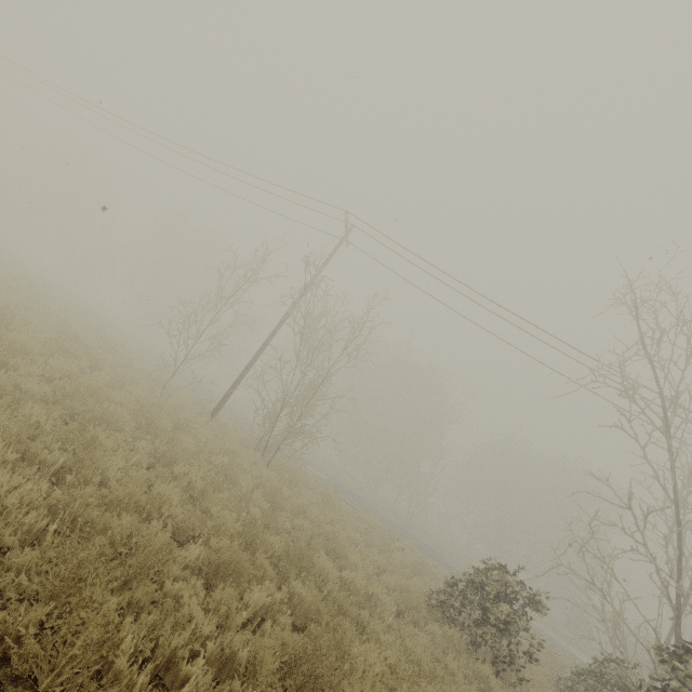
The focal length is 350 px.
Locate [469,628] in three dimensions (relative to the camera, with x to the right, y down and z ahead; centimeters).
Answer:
(350, 800, 979)

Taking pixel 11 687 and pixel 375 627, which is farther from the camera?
pixel 375 627

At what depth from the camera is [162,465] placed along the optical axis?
7.89m

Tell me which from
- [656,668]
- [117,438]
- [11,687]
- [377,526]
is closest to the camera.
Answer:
[11,687]

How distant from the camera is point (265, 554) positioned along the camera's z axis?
6.62 metres

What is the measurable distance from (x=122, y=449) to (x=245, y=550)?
3304mm

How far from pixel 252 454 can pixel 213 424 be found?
2225 millimetres

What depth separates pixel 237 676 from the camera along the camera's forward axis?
12.5 feet

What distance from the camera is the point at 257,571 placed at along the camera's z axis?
595 cm

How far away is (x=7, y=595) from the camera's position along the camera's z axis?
3.14 meters

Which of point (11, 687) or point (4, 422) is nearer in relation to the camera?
point (11, 687)

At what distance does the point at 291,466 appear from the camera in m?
16.5

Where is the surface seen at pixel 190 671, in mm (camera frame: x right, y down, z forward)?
(-1513, 3180, 3375)

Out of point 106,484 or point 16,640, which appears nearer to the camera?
point 16,640

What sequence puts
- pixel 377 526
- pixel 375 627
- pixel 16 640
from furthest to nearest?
pixel 377 526, pixel 375 627, pixel 16 640

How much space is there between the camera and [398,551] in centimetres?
1475

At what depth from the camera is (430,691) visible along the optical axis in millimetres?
5102

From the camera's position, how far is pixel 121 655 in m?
3.09

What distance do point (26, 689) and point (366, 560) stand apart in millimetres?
9681
